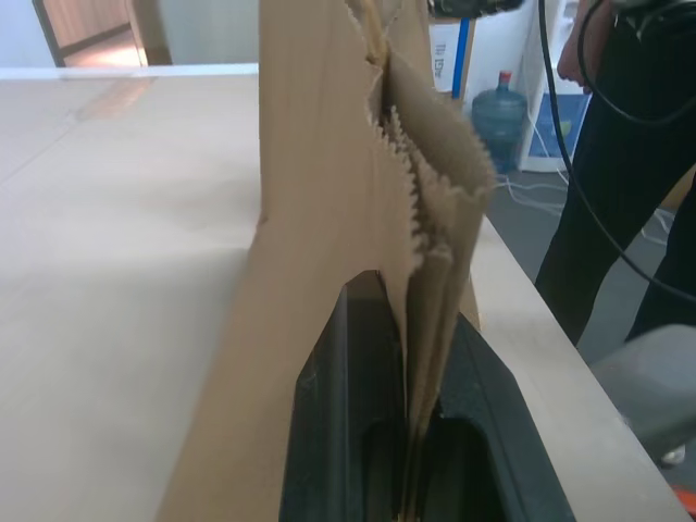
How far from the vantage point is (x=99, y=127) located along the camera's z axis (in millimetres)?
468

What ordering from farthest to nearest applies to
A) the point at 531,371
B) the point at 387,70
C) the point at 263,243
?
the point at 263,243
the point at 531,371
the point at 387,70

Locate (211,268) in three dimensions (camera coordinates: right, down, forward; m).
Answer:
(-0.082, 0.004, 0.259)

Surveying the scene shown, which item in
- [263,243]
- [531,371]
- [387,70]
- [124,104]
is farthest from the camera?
[124,104]

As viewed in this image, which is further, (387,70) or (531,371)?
(531,371)

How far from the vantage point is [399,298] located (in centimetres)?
7.2

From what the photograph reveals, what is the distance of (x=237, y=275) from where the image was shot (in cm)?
25.4

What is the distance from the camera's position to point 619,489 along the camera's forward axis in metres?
0.15

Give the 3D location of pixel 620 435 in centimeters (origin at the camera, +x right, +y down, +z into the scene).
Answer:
(10.9, 6.9, 16.9)

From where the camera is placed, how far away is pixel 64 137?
44.6 centimetres

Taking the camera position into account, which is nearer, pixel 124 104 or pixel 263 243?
pixel 263 243

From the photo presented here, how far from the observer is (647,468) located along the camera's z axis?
158 mm

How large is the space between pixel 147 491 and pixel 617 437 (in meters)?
0.18

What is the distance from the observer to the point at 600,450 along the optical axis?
0.539 feet

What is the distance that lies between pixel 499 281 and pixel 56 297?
0.25 m

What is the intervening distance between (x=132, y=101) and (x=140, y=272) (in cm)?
40.1

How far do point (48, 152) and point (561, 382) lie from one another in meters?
0.47

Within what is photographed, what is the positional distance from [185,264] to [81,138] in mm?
285

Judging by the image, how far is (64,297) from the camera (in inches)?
9.37

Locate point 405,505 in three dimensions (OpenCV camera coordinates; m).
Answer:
(0.009, 0.038, 0.067)

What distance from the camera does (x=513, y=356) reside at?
0.673 ft

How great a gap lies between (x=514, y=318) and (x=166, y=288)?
192 millimetres
